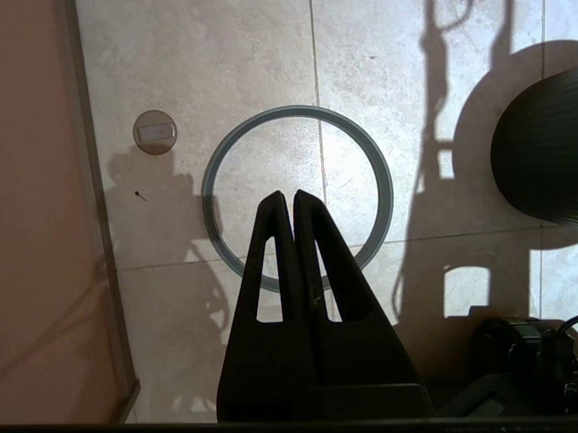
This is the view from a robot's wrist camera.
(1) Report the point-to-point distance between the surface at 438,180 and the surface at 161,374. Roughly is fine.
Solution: Roughly 49 centimetres.
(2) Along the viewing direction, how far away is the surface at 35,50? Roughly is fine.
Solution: Roughly 39 centimetres.
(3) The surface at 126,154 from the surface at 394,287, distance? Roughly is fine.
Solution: Roughly 42 centimetres.
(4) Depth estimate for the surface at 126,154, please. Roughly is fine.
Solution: Roughly 52 centimetres.
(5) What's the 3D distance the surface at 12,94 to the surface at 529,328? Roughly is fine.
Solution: Roughly 63 centimetres.
